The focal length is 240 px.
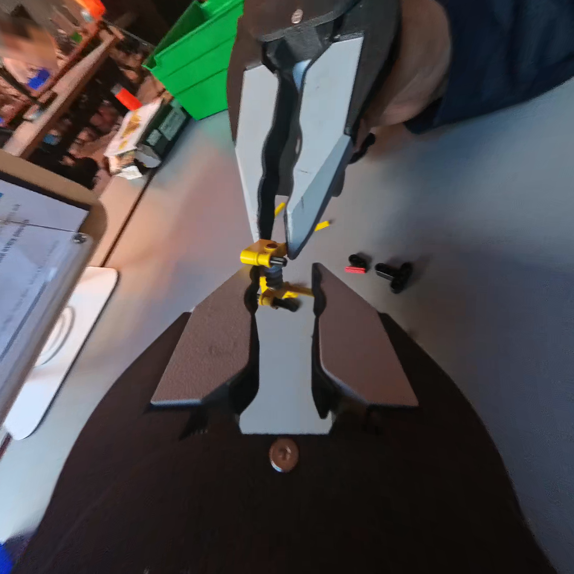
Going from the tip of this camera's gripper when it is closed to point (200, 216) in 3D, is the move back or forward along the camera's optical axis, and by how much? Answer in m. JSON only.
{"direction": "forward", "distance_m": 0.171}

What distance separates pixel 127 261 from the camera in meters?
0.357

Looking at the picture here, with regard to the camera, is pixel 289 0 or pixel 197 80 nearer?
pixel 289 0

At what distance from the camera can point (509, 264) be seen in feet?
0.494

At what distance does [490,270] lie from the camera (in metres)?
0.154

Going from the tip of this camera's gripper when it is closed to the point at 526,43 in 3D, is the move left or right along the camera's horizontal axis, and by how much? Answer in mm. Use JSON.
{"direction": "right", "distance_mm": 164}

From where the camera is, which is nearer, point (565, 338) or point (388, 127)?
point (565, 338)

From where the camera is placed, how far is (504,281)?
0.486 ft

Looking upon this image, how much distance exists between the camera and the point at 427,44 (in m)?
0.143

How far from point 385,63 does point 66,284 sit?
0.331 meters

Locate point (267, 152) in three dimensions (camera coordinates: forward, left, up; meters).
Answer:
(0.132, 0.011, 0.073)

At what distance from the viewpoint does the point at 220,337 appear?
0.082 meters

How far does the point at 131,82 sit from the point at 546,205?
542.1 cm

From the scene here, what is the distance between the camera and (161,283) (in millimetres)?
298

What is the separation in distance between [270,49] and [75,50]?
4.947m

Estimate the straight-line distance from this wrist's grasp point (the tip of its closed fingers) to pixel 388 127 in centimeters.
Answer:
20.3

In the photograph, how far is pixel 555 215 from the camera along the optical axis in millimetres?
150

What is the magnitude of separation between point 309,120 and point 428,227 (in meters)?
0.122

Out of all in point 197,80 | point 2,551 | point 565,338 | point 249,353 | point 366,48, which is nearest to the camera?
point 249,353

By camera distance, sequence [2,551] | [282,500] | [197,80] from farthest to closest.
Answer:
[197,80] → [2,551] → [282,500]

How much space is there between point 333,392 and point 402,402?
0.059ft

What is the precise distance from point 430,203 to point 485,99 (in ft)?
0.292

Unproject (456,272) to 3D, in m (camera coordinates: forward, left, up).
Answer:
(0.162, -0.114, 0.010)

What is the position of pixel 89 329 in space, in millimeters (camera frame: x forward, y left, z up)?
(318, 261, -56)

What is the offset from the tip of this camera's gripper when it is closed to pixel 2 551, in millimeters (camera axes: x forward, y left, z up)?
(70, 262, -259)

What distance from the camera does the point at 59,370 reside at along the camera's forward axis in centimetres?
30.7

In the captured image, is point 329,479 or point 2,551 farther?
point 2,551
